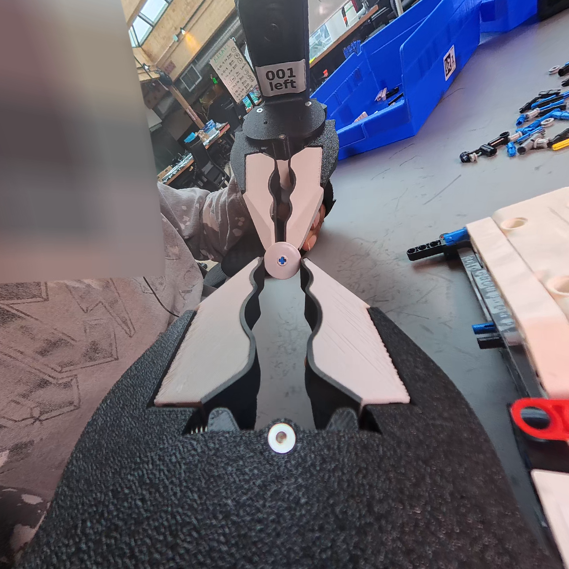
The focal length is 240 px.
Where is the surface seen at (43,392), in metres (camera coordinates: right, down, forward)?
(-0.199, 0.089, 0.198)

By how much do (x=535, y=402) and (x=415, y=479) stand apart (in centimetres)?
3.4

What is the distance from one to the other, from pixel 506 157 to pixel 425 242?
4.30 inches

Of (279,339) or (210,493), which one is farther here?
(279,339)

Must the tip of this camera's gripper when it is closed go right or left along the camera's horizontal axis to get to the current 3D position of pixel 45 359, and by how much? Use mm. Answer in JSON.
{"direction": "left", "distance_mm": 204}

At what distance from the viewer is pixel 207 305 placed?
0.096m

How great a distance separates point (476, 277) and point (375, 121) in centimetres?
31.2

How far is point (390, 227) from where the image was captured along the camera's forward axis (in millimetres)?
243

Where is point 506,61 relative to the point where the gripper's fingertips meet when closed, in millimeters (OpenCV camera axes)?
(298, -285, 167)

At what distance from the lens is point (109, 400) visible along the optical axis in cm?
6.3

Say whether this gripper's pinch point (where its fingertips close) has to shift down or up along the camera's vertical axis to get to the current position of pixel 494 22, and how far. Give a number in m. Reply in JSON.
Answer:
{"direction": "up", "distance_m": 0.402}

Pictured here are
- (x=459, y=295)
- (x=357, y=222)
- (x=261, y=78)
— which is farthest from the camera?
(x=357, y=222)

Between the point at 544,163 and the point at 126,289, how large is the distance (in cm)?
40.6

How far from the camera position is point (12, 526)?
21.2cm

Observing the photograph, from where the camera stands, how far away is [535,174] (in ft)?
0.607

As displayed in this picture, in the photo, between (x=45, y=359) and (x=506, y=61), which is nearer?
(x=45, y=359)

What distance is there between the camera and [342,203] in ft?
1.097

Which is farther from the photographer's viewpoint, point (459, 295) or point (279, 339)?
point (279, 339)

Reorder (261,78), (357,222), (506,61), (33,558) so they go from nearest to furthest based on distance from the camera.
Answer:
(33,558) → (261,78) → (357,222) → (506,61)

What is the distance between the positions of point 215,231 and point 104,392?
28.5 centimetres

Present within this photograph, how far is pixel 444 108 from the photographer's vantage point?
1.102 ft

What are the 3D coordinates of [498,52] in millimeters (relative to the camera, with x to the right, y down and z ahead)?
(312, -338, 348)

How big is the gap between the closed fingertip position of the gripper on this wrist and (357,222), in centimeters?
16.8

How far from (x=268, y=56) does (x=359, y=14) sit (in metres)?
2.920

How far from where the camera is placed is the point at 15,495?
8.02 inches

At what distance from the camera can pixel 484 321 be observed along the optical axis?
142 mm

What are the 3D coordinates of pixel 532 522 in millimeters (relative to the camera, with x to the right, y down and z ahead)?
(93, 89, 90)
